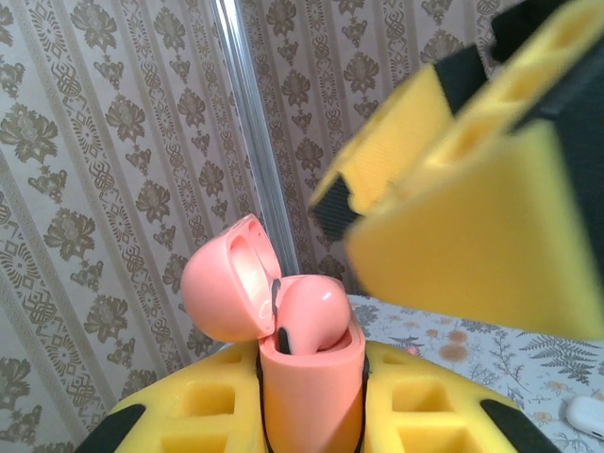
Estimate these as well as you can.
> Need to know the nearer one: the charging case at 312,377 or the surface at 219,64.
The charging case at 312,377
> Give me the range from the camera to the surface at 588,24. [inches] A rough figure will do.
2 inches
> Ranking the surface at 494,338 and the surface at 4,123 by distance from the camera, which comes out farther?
The surface at 494,338
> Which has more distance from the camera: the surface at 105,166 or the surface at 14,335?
The surface at 105,166
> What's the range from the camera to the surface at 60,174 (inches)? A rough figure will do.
19 inches
